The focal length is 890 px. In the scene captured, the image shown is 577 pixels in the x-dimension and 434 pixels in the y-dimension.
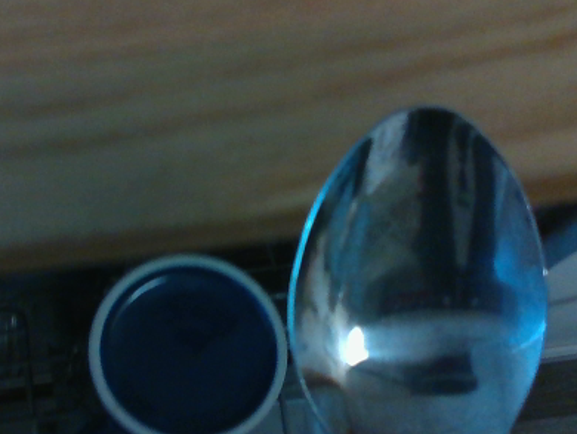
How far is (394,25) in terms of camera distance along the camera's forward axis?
0.725ft

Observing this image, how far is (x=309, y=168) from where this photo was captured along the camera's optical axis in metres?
0.213

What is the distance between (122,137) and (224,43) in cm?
3.4

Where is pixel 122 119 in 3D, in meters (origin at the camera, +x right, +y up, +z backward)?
(-0.040, 0.024, -0.215)

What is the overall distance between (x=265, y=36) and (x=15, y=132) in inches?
2.56

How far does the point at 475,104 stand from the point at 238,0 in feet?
0.205

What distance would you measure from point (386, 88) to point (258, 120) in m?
0.032

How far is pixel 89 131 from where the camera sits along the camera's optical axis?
0.214 meters

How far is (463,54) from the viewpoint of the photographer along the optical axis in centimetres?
21.9

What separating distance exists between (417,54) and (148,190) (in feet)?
0.237

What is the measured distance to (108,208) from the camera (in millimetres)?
210

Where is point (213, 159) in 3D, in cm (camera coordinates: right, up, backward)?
(-1.8, 1.4, -21.3)

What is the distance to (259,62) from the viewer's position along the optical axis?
0.219 meters

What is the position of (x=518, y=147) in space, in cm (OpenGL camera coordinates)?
(5.3, 1.6, -21.4)

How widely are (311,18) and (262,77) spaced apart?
0.063ft

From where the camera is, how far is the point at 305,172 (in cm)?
21.3

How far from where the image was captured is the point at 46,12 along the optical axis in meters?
0.221

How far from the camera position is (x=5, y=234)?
208mm
